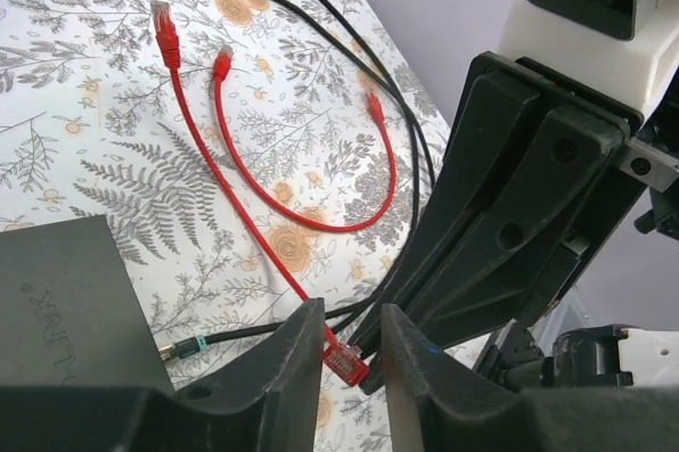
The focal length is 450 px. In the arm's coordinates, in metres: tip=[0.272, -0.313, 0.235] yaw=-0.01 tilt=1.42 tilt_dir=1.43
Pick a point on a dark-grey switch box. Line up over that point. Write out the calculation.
Dark-grey switch box: at (74, 328)
Going straight down, the gripper lands at: (153, 402)
Gap right in the image ≈ -0.060 m
Gap up in the image ≈ 0.030 m
Image right, in the arm's axes = (cos(yaw), sin(yaw)) = (cos(-0.01), sin(-0.01)) = (1.000, -0.010)
Image up, in the arm's axes = (-sin(yaw), cos(yaw)) = (0.010, 1.000)
Move = gap right × image right + gap up × image up = -0.060 × (1.000, -0.010) + 0.030 × (0.010, 1.000) = (-0.060, 0.031) m
New position = tip + move = (0.272, -0.313) + (-0.060, 0.031) = (0.212, -0.282) m
Length of the move = √((-0.060)² + 0.031²) = 0.068 m
Already lined up (within 0.02 m)? 0.068 ≥ 0.02, so no
